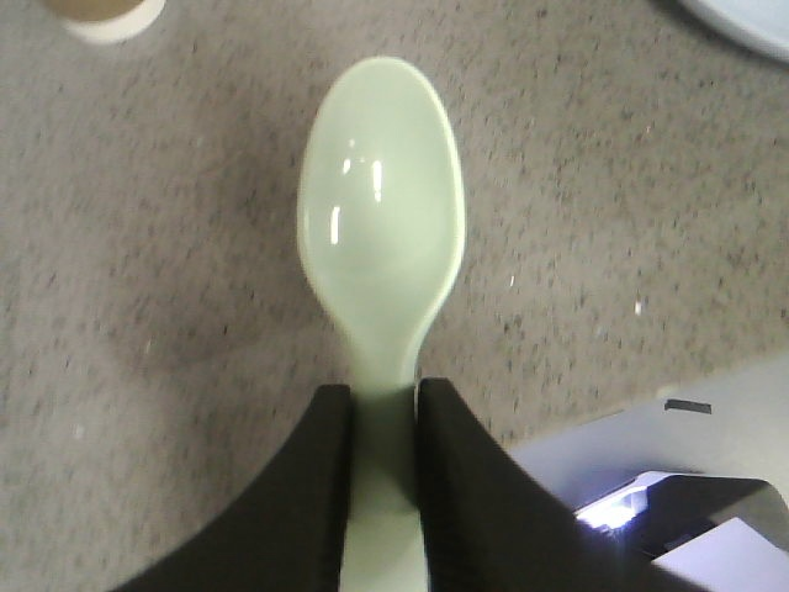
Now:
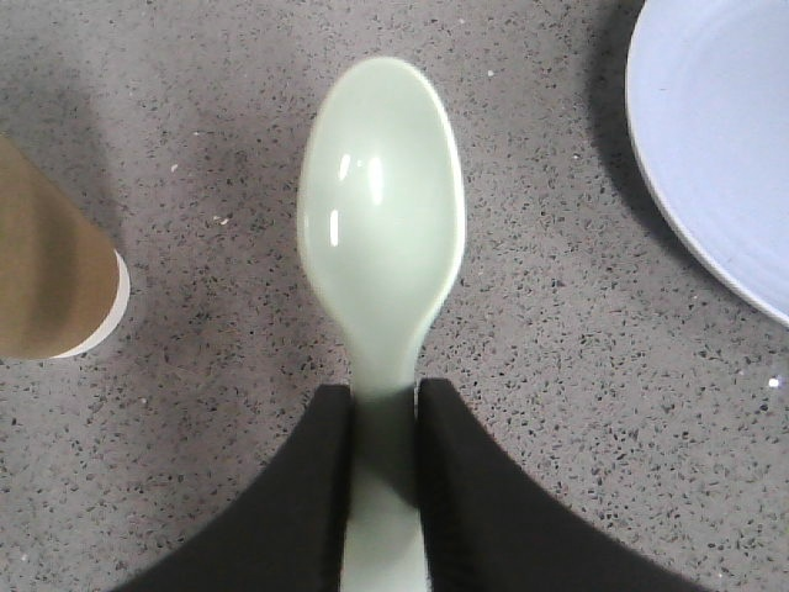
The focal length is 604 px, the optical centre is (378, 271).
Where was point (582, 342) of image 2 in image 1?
[557, 58]
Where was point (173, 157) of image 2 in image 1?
out of view
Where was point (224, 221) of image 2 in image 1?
out of view
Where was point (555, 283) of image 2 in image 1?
[539, 11]
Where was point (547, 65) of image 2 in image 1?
out of view
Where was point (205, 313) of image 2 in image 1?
[229, 17]
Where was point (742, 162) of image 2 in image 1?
out of view
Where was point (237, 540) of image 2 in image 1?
on the gripper
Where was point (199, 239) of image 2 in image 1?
out of view
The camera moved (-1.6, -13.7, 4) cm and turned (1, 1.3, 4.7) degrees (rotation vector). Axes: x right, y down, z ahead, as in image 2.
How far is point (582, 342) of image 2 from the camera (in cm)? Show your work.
Match in image 1: (557, 58)
Lens distortion: small
Corrected for the turn = (557, 58) rotated by (-1, -1.3, -4.7) degrees = (524, 58)
Disparity in y = 58 − 342 = -284 px
Pixels from centre = 58 − 271 = -213 px
Depth = (focal length × move down − pixels from centre × move ahead) / disparity = (604 × (-13.7) − (-213) × 4) / (-284) = (-8274.8 − (-852)) / (-284) = -7422.8 / (-284) = 26.1 cm
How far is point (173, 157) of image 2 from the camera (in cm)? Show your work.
Match in image 1: out of view, so can't triangulate
Estimated depth ≈ 29.6 cm
